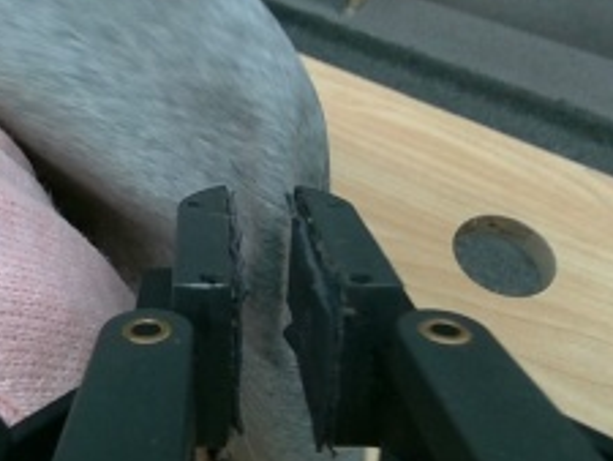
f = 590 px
### How much distance lies between the surface at (91, 107) and the grey hat at pixel (83, 47), point to point?
Straight line: 1.2 centimetres.

### which one closer to camera, the surface at (595, 380) or the surface at (281, 145)?
The surface at (281, 145), I think.

### What's the camera depth reading for the surface at (91, 107)?
The camera is 10.4 centimetres from the surface at (91, 107).

### i need the depth for the grey hat at pixel (83, 47)
10.4 centimetres from the camera.

